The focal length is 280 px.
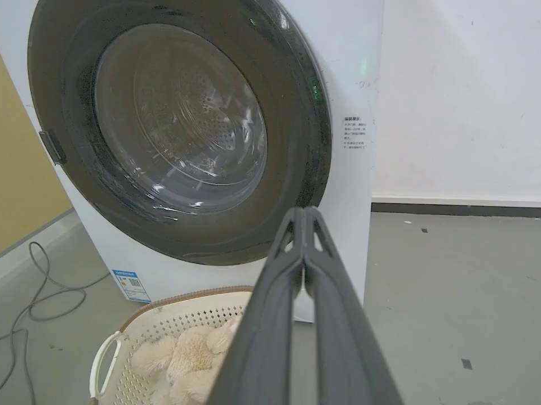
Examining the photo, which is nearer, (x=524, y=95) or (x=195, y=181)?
(x=195, y=181)

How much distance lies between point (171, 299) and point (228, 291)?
11.6 cm

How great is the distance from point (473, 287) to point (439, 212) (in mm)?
333

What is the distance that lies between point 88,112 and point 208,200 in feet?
0.794

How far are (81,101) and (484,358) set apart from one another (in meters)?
0.892

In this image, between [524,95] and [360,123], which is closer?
[360,123]

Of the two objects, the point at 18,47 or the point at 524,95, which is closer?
the point at 18,47

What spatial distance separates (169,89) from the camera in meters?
0.462

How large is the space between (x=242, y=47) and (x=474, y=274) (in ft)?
2.612

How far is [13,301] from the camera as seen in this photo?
0.878 metres

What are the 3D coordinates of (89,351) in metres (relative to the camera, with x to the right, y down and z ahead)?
(-0.431, 0.357, 0.690)

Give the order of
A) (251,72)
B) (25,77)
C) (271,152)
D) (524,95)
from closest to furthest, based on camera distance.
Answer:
(251,72) → (271,152) → (25,77) → (524,95)

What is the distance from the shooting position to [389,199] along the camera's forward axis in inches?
37.99

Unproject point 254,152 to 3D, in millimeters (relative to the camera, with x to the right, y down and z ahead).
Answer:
(-28, -87, 481)

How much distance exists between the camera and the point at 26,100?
50.2cm

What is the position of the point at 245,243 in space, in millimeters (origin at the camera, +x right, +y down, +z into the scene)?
(-43, 72, 496)

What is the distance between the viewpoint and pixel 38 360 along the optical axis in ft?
2.256

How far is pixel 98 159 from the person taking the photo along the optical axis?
0.516 metres

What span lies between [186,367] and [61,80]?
50.5 centimetres

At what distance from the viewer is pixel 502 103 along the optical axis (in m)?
0.722

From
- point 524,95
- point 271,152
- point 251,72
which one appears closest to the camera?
point 251,72

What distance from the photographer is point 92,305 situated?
82.1 cm

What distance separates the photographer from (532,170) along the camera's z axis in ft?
2.573
